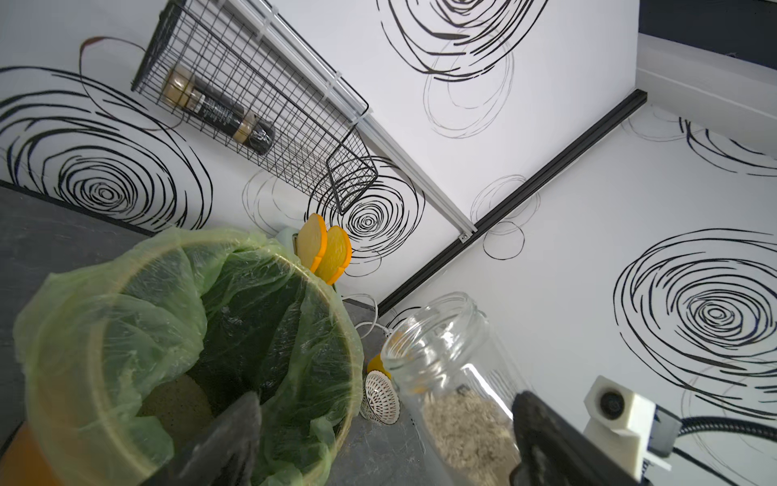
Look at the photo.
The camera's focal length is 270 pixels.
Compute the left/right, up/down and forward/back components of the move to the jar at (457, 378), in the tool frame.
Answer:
right 4.4 cm, then down 5.5 cm, then forward 5.2 cm
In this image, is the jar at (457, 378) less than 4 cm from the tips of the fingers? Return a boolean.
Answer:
false
